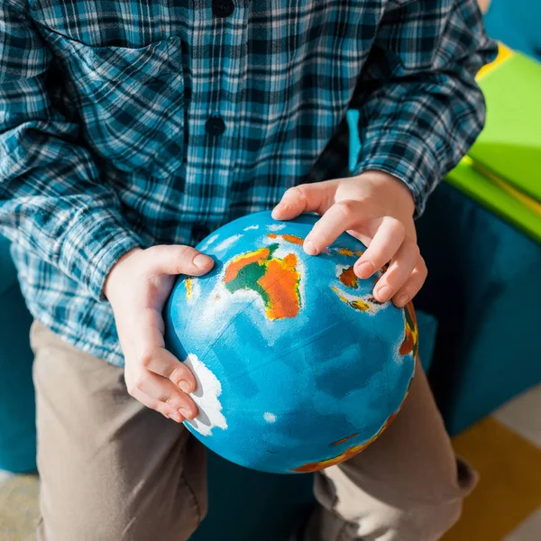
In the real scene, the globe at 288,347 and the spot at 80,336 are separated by 25.5 cm, point to point.
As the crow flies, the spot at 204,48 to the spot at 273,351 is 25.7 cm.
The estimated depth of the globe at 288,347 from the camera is 70.4 cm.
